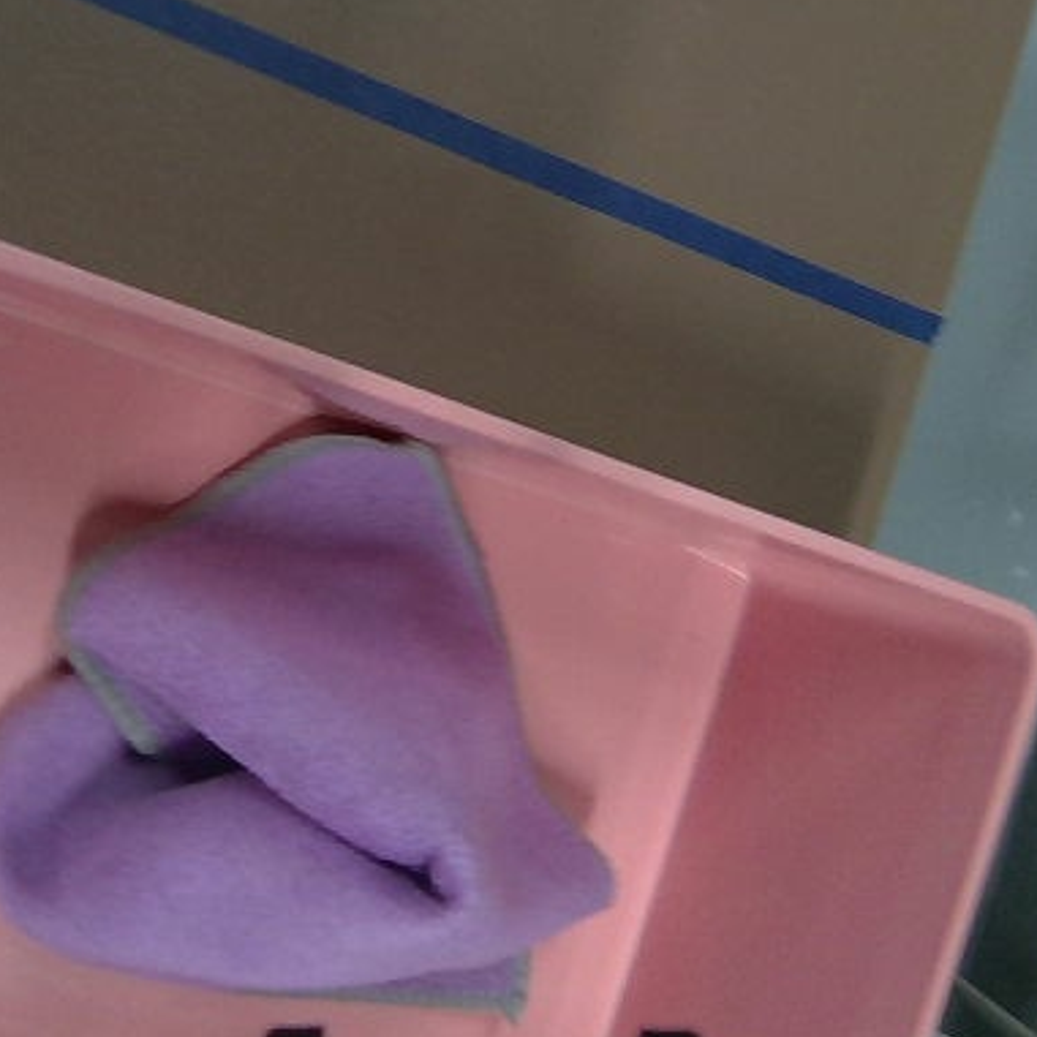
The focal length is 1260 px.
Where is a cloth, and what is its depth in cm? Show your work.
Pixel: (276, 787)
Opposite edges: (152, 526), (345, 991)
Apparent span = sqrt((345 - 152)^2 + (991 - 526)^2) = 503 px
True span: about 11.9 cm
Depth = focal length * true span / apparent span = 1260 * 11.9 / 503 = 29.8 cm
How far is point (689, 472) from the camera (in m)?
0.377
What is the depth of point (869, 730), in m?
0.320
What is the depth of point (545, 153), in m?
0.354
